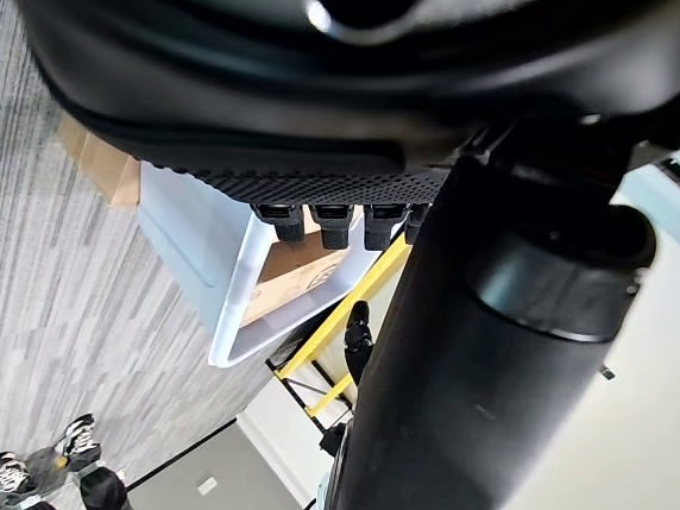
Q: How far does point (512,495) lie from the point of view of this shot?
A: 72 millimetres
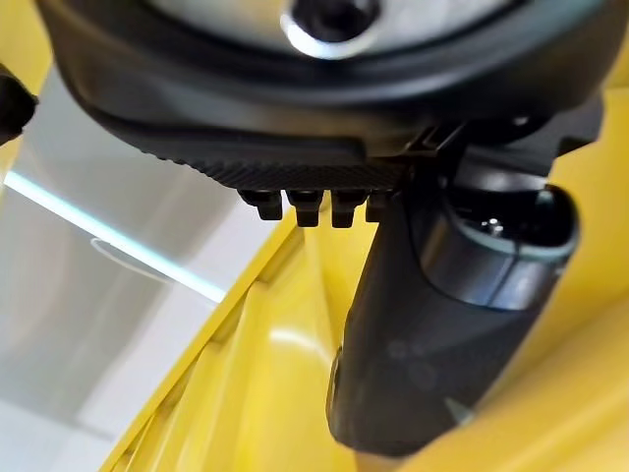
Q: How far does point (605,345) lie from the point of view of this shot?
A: 82 millimetres
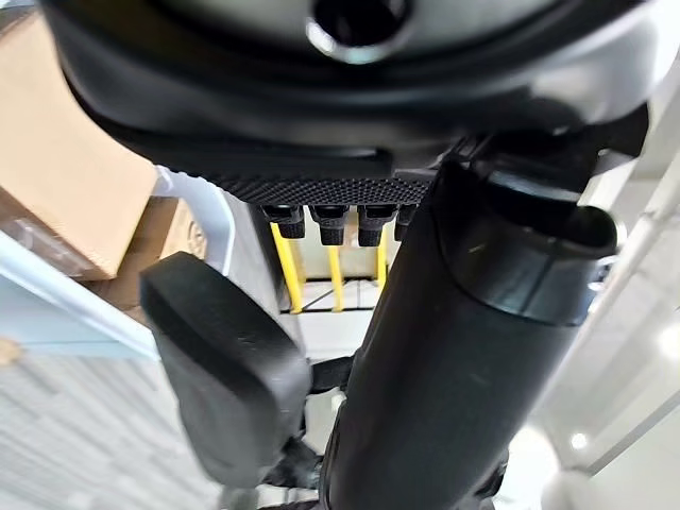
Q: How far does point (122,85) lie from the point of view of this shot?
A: 49 millimetres
